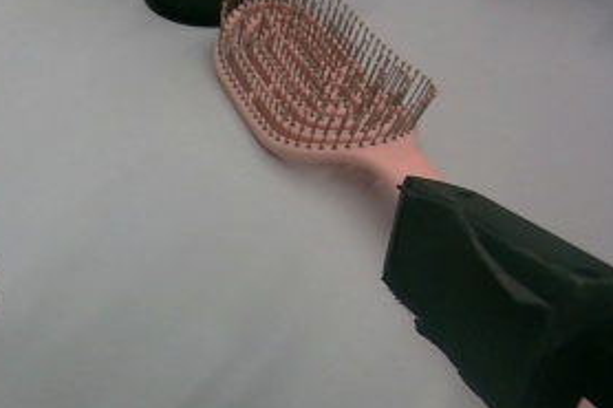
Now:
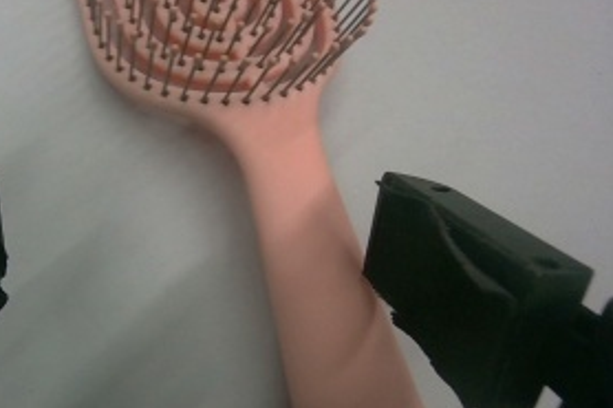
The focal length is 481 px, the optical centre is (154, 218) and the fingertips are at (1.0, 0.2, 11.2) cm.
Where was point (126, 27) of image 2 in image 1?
[277, 118]
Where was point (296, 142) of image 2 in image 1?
[408, 159]
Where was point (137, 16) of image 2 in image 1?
[283, 112]
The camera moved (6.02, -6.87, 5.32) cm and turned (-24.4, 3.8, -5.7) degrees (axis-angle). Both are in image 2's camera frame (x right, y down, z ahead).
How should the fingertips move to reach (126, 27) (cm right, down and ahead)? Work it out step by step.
In image 1: (277, 118)
Lens distortion: small
Corrected for the turn = (277, 118) rotated by (24.4, -3.8, 5.7) degrees = (287, -114)
Shift in x = 287 − 126 = 161 px
Pixels from centre = 287 − 154 = 133 px
Depth = (focal length × move right − pixels from centre × move ahead) / shift = (481 × 6.02 − 133 × 5.32) / 161 = (2895.62 − 707.56) / 161 = 2188.06 / 161 = 13.6 cm
Right of the camera = (x − centre x) × depth / focal length = (126 − 154) × 13.6 / 481 = -0.8 cm
Down from the camera = (y − centre y) × depth / focal length = (27 − 218) × 13.6 / 481 = -5.4 cm
From the fingertips = (right, down, depth) − fingertips = (-0.8, -5.4, 13.6) − (1.0, 0.2, 11.2) = (-1.8, -5.6, 2.4) cm
Between the fingers? no
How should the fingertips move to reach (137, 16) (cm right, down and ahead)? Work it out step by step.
In image 1: (283, 112)
Lens distortion: small
Corrected for the turn = (283, 112) rotated by (24.4, -3.8, 5.7) degrees = (295, -121)
Shift in x = 295 − 137 = 158 px
Pixels from centre = 295 − 154 = 141 px
Depth = (focal length × move right − pixels from centre × move ahead) / shift = (481 × 6.02 − 141 × 5.32) / 158 = (2895.62 − 750.12) / 158 = 2145.5 / 158 = 13.6 cm
Right of the camera = (x − centre x) × depth / focal length = (137 − 154) × 13.6 / 481 = -0.5 cm
Down from the camera = (y − centre y) × depth / focal length = (16 − 218) × 13.6 / 481 = -5.7 cm
From the fingertips = (right, down, depth) − fingertips = (-0.5, -5.7, 13.6) − (1.0, 0.2, 11.2) = (-1.5, -5.9, 2.4) cm
Between the fingers? no
